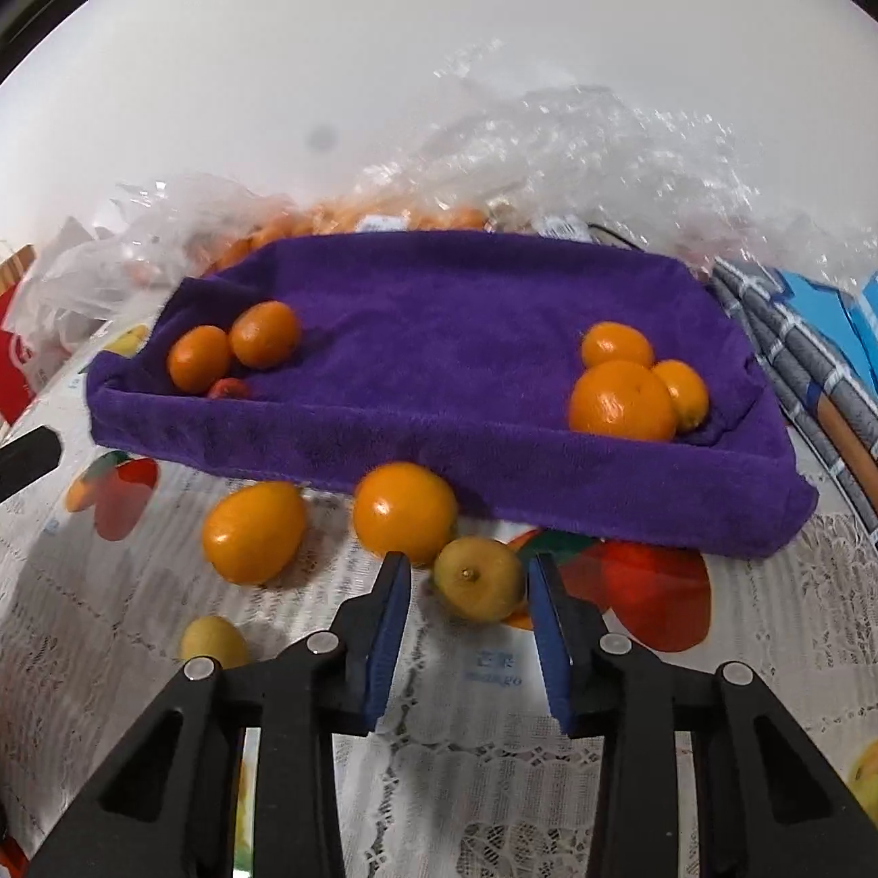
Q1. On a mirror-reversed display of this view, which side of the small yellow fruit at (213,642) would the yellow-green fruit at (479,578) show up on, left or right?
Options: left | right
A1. left

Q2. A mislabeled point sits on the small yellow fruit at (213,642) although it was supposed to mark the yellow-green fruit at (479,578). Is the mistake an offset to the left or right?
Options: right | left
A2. left

